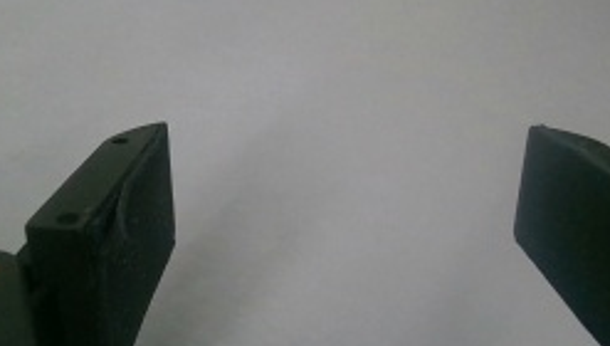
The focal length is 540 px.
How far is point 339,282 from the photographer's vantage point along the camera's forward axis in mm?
154

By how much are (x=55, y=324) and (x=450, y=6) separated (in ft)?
0.657

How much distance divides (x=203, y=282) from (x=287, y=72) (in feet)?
0.249

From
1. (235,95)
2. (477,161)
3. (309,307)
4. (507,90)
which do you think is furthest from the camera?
(507,90)

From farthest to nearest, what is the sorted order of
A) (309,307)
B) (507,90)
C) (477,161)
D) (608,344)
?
(507,90)
(477,161)
(309,307)
(608,344)

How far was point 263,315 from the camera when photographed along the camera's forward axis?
14.3cm

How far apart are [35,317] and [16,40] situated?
115 mm

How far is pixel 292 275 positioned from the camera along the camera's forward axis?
0.494 ft

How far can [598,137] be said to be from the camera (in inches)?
8.56

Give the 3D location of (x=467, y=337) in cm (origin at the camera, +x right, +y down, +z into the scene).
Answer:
(4.8, 4.8, 16.1)

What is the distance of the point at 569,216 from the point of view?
0.092m

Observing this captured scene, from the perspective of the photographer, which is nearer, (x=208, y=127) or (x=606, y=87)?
(x=208, y=127)

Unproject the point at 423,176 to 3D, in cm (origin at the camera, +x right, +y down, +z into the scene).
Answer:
(3.9, 0.1, 18.0)

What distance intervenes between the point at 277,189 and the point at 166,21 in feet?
0.218

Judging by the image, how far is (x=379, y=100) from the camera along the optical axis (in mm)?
188

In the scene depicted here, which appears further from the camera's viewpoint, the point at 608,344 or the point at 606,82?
the point at 606,82

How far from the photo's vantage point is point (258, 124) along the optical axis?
0.167m

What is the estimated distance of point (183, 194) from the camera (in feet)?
0.491

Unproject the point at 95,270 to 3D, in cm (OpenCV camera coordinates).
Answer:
(-2.6, 1.2, 6.7)

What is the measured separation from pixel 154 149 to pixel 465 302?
11.5cm

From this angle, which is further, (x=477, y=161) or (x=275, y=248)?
(x=477, y=161)

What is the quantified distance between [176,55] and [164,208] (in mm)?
85

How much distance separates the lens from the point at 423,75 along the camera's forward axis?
0.200m
